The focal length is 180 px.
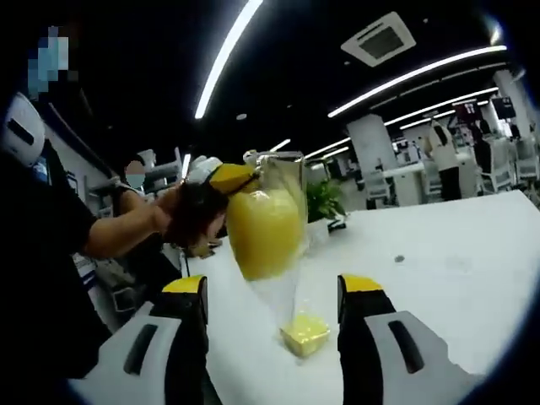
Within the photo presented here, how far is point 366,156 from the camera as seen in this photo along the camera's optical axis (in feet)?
15.225

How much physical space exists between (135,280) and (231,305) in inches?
59.44

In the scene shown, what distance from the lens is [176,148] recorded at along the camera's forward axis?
2.064m

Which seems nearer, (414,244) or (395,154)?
(414,244)

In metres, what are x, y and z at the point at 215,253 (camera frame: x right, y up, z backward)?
(-0.416, -0.401, -1.244)

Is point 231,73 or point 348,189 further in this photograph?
point 348,189

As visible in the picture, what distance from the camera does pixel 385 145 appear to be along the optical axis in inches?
168.08

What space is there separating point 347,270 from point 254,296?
32.0 centimetres

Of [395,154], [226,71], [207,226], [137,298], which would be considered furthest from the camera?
[395,154]

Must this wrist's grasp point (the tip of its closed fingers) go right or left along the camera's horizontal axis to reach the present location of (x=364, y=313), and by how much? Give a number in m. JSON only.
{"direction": "right", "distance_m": 0.033}

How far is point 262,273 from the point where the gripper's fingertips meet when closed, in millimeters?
18

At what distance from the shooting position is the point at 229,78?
2129 millimetres

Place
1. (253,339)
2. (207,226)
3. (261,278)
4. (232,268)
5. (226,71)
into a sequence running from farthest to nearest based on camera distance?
(226,71), (232,268), (253,339), (207,226), (261,278)

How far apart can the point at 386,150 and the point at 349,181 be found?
151.4 centimetres

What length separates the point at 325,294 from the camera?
43.6cm

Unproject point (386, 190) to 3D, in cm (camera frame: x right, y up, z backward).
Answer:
(206.0, 16.9, -271.0)

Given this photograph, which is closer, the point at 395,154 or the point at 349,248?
the point at 349,248

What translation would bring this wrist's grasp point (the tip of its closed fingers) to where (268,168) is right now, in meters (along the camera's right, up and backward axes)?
(-0.014, 0.081, -0.019)

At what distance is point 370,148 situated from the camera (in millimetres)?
4526

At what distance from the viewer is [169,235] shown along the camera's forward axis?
0.233 meters

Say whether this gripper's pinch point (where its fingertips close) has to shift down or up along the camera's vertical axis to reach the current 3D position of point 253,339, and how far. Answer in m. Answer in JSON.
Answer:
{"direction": "down", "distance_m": 0.275}

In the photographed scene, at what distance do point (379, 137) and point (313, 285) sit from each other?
531.3 centimetres

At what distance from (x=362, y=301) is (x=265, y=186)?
10.9 cm

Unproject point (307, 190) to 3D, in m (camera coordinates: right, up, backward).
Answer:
(0.158, 0.042, -0.771)

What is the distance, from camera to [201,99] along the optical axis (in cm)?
213.6

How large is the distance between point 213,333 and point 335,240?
2.188 feet

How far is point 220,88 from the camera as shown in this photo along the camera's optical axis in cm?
228.4
